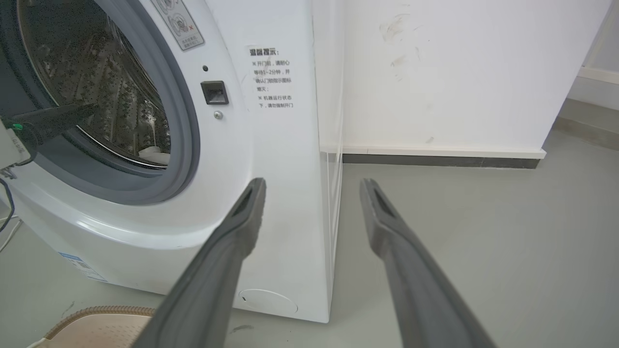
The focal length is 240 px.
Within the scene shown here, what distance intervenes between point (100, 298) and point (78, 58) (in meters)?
0.574

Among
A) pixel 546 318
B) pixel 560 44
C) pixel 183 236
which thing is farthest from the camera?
pixel 560 44

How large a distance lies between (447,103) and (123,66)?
949 mm

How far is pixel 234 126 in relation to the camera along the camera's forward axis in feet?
0.810

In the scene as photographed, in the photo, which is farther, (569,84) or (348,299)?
(569,84)

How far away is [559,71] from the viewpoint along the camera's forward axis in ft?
2.115

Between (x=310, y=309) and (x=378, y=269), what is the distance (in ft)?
0.704

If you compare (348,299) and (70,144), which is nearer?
(70,144)

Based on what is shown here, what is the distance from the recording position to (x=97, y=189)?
1.195 feet

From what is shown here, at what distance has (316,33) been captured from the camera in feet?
0.595

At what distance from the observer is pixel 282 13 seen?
0.535 feet

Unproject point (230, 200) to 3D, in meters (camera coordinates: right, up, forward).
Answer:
(-0.103, -0.039, 0.315)

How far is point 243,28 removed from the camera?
6.79 inches

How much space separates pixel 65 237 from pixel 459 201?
3.277ft

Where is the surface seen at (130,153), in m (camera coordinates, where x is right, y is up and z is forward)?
(-0.346, 0.034, 0.457)

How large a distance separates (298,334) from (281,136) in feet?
1.487

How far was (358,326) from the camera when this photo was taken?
1.596 feet

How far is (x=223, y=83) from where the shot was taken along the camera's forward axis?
0.221m

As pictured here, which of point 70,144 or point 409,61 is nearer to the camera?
point 70,144

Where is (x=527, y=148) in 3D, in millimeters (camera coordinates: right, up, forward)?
(751, 78, 787)

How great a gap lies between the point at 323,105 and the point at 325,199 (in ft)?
0.375

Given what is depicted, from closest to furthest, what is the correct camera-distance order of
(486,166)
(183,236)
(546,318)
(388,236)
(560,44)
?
1. (388,236)
2. (183,236)
3. (546,318)
4. (560,44)
5. (486,166)

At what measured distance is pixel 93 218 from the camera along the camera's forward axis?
413 millimetres
